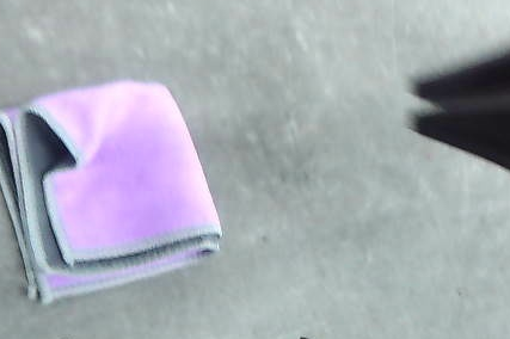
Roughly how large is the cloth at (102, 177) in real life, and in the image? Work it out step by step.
Physical span ≈ 12.7 cm
Endpoints: (79, 88), (130, 281)
Apparent span = √((130 - 79)² + (281 - 88)²) = 200 px
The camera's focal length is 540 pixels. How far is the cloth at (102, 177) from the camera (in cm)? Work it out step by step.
Depth = focal length × physical span / apparent span = 540 × 12.7 / 200 = 34.3 cm
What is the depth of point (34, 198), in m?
0.308
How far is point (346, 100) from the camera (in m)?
0.502
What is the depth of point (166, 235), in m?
0.348
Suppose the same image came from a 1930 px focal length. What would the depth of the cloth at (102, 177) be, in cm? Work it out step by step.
Depth = focal length × physical span / apparent span = 1930 × 12.7 / 200 = 122.6 cm
